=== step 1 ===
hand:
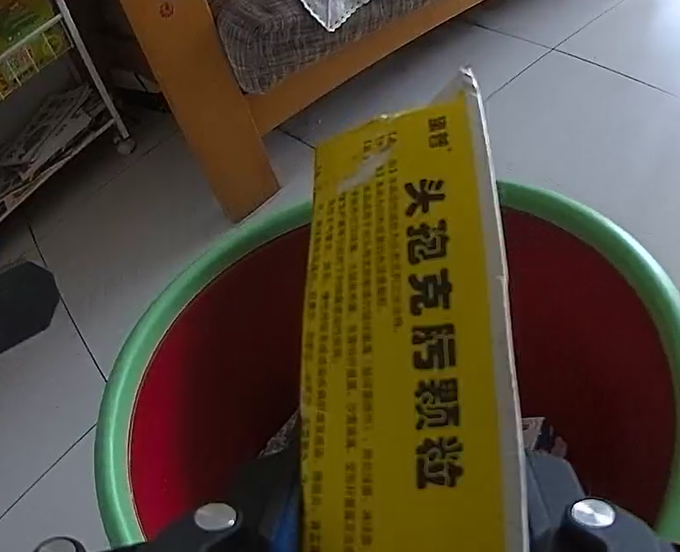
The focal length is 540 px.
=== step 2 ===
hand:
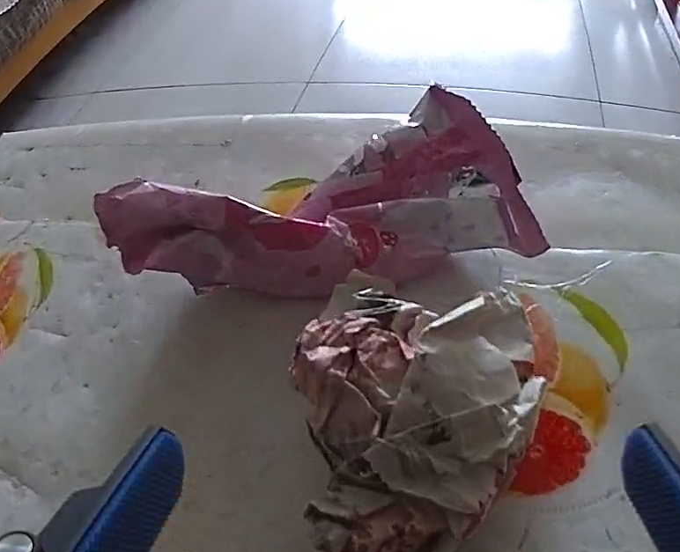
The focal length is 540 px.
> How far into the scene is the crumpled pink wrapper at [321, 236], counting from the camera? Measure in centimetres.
17.7 cm.
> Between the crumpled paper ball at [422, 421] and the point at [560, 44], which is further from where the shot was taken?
The point at [560, 44].
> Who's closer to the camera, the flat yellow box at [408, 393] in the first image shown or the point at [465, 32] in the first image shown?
The flat yellow box at [408, 393] in the first image shown.
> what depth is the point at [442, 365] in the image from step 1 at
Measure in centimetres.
8.7 cm.
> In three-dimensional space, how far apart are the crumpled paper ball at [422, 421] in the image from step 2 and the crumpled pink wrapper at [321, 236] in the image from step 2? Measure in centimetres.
7.8 cm.
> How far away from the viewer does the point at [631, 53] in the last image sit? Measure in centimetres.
102.4 cm.
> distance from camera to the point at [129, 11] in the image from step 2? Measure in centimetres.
155.0 cm.
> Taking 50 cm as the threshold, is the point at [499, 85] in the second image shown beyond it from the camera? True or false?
True.
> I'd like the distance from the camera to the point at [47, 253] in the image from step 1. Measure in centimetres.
111.6 cm.
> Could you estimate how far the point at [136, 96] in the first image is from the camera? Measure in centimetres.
137.4 cm.
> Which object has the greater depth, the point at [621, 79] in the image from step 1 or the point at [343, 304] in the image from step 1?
The point at [621, 79] in the image from step 1.
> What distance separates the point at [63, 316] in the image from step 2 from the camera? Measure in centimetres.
22.0 cm.
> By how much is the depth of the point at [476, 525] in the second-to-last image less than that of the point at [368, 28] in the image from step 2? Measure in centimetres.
112.4 cm.
